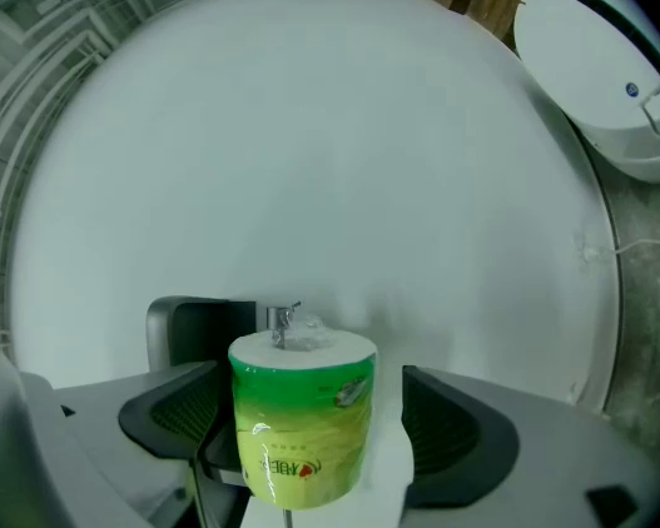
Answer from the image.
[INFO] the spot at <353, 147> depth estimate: 0.20 m
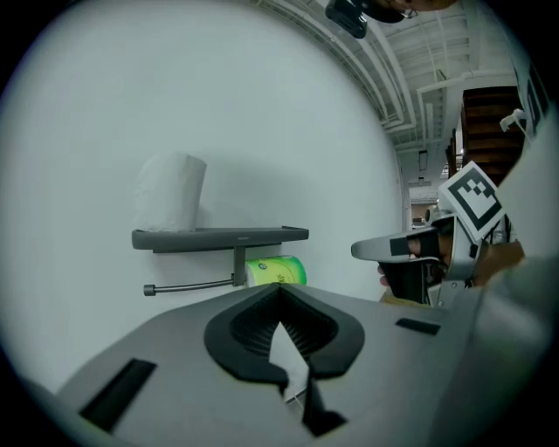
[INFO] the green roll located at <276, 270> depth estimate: 0.21 m
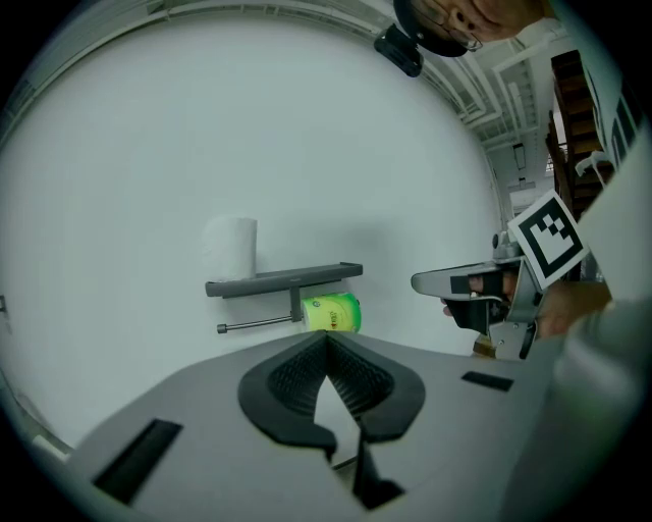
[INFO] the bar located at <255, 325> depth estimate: 0.25 m
